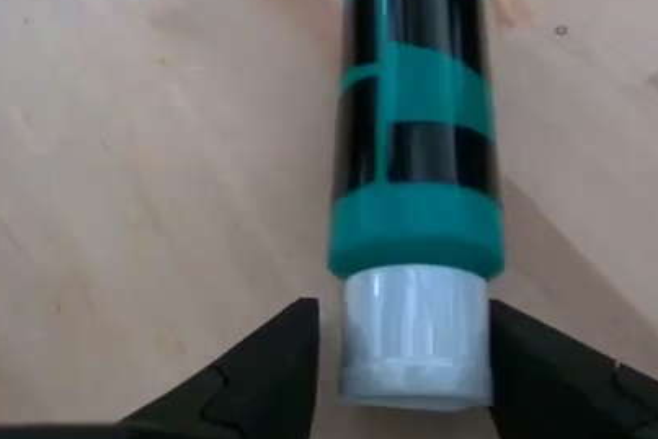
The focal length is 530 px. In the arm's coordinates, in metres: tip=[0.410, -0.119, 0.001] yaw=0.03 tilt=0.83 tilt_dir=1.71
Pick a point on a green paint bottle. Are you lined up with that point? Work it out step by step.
Green paint bottle: at (417, 116)
Where the gripper would land if lowered straight down: (400, 327)
Error right in the picture ~ 0.005 m
Error up in the picture ~ 0.028 m
Picture right, in the arm's axes = (cos(yaw), sin(yaw)) = (cos(0.03), sin(0.03)) = (1.000, 0.030)
Picture up, in the arm's axes = (-sin(yaw), cos(yaw)) = (-0.030, 1.000)
Move = error right * picture right + error up * picture up = 0.005 * (1.000, 0.030) + 0.028 * (-0.030, 1.000) = (0.004, 0.028) m
New position = tip + move = (0.410, -0.119) + (0.004, 0.028) = (0.414, -0.091) m
Distance to move = sqrt(0.004**2 + 0.028**2) = 0.028 m
Lined up (within 0.02 m)? 0.028 >= 0.02, so no
